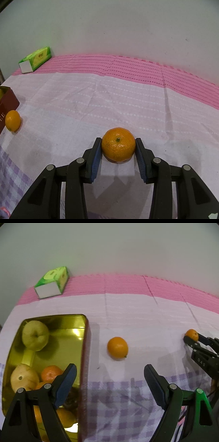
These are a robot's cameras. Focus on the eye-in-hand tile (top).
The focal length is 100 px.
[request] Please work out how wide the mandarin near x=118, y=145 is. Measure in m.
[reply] About 0.036 meters
